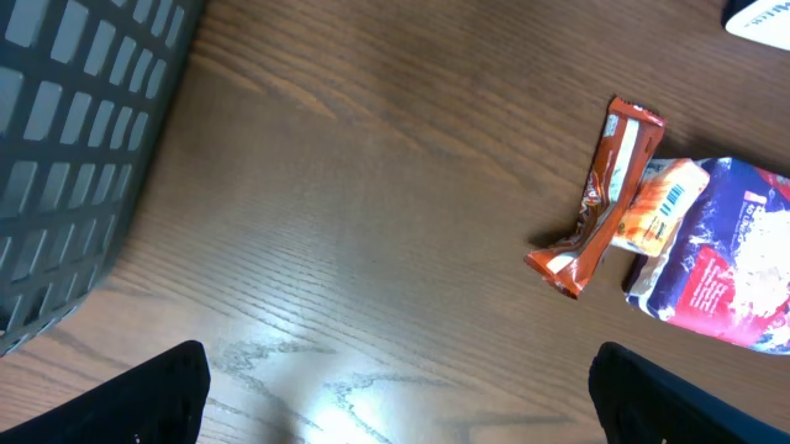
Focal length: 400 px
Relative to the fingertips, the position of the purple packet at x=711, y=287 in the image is higher.
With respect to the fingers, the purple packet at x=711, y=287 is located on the right.
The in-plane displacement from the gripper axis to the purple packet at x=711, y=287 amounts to 23.6 centimetres to the right and 10.3 centimetres down.
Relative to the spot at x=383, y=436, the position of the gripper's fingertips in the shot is higher.
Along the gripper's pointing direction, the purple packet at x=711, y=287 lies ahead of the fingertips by 17.6 centimetres.
